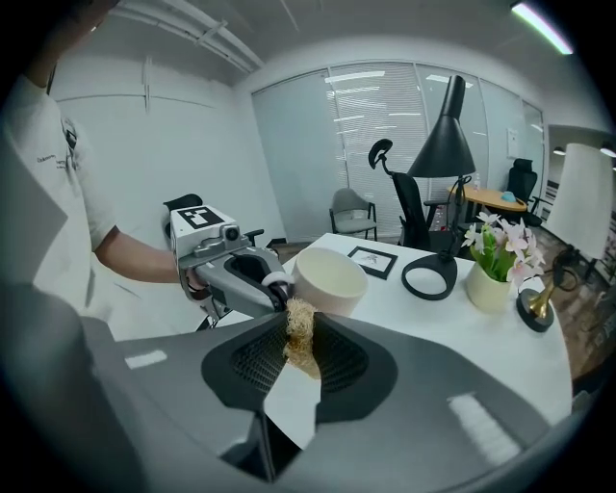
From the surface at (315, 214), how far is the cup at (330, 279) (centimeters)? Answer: 199 centimetres.
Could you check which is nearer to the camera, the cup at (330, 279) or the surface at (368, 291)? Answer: The cup at (330, 279).
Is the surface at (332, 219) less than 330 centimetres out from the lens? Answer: Yes.
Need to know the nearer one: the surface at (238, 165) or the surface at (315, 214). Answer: The surface at (238, 165).
